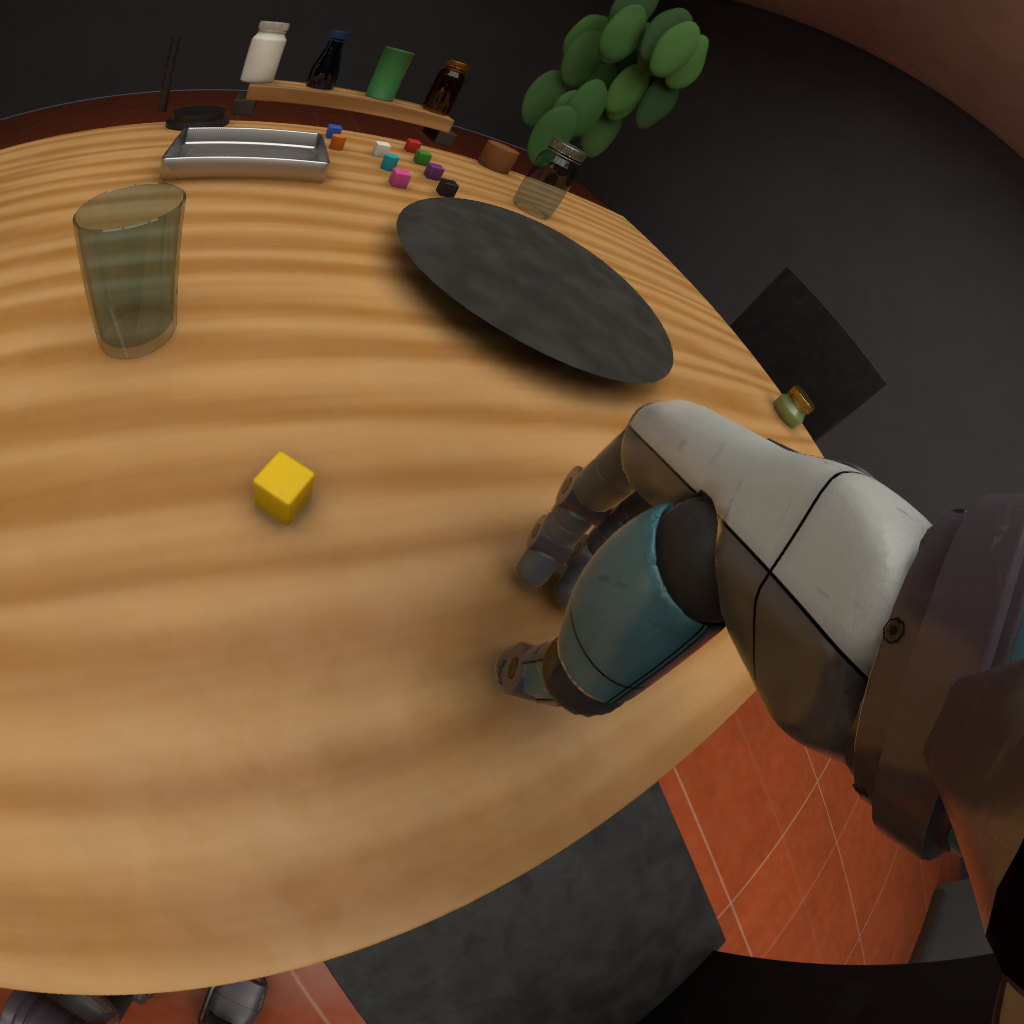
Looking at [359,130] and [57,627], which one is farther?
[359,130]

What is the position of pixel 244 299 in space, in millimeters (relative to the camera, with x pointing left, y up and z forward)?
(187, 149, 245)

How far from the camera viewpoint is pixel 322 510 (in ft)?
0.668

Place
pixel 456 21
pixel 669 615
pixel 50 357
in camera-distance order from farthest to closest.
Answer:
pixel 456 21 > pixel 50 357 > pixel 669 615

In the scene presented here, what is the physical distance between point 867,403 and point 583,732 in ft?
12.732

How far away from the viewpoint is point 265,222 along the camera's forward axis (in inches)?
11.80

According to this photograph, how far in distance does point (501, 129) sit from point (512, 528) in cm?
651.1

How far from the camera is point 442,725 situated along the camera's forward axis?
178 millimetres

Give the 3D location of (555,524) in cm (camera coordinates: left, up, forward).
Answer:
(-2.1, -0.6, 20.8)

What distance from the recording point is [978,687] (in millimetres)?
19

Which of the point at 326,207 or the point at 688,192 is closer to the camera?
the point at 326,207

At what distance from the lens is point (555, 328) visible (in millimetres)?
340

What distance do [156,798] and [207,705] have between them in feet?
0.155

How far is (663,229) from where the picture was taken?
12.814ft

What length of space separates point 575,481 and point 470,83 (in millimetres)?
6217

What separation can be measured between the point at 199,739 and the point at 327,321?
264 millimetres

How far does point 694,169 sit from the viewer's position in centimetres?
338.3

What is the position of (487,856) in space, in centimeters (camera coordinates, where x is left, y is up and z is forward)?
(1.1, -15.1, 15.2)

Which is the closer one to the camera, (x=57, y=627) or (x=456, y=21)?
(x=57, y=627)

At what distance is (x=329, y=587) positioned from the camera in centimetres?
18.7

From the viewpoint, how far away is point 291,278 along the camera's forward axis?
0.907 ft

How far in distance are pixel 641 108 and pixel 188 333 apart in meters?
2.080

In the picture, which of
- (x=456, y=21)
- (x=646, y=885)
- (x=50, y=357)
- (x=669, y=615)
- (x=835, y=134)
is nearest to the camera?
(x=669, y=615)
